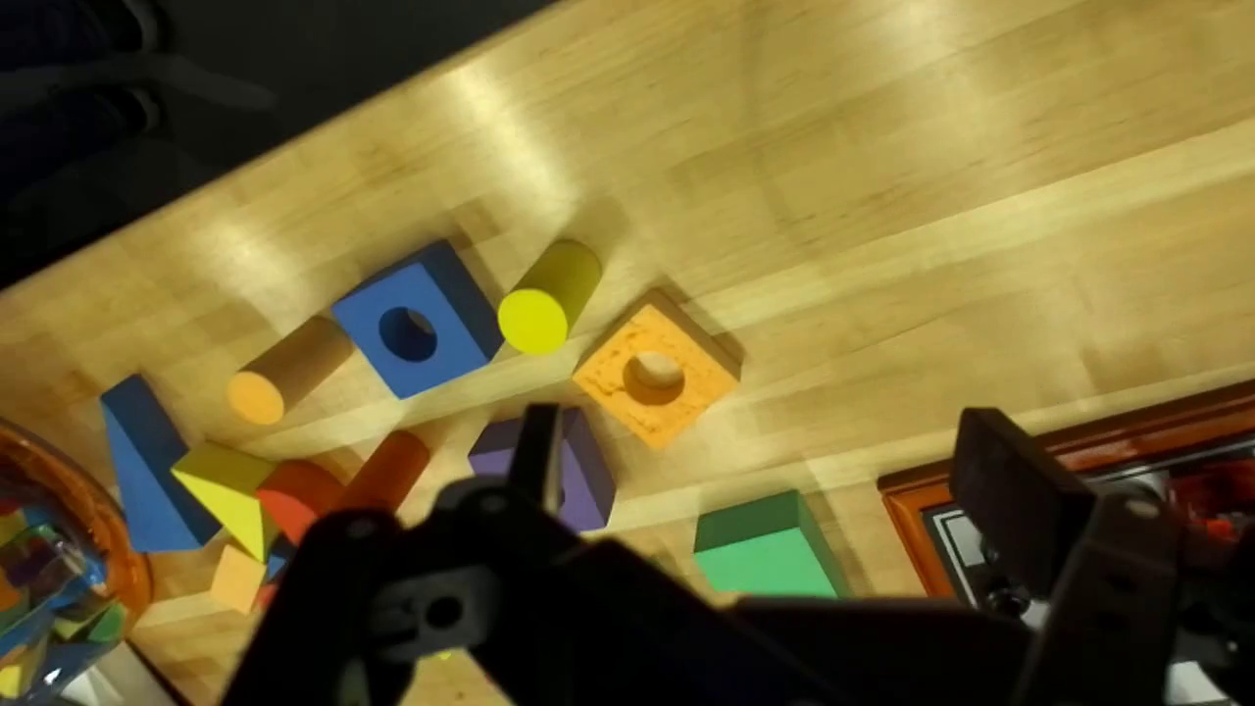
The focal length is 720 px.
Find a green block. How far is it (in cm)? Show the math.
Location: (760, 547)
Edges: (695, 544), (826, 544)
Apparent size = 826 - 695 = 131 px
True size ≈ 8.5 cm
Distance = focal length * true size / apparent size = 720 * 8.5 / 131 = 46.7 cm
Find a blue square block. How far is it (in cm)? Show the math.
Location: (420, 356)
Edges: (368, 361), (477, 288)
Apparent size = sqrt((477 - 368)^2 + (361 - 288)^2) = 131 px
True size ≈ 8.2 cm
Distance = focal length * true size / apparent size = 720 * 8.2 / 131 = 45.1 cm
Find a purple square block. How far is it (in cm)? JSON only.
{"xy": [585, 474], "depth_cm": 46.5}
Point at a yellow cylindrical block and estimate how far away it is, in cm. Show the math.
Location: (542, 307)
Edges: (525, 275), (576, 319)
Apparent size = sqrt((576 - 525)^2 + (319 - 275)^2) = 67 px
True size ≈ 3.6 cm
Distance = focal length * true size / apparent size = 720 * 3.6 / 67 = 38.7 cm
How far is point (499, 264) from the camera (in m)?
0.44
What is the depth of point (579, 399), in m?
0.48
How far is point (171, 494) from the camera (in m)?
0.56
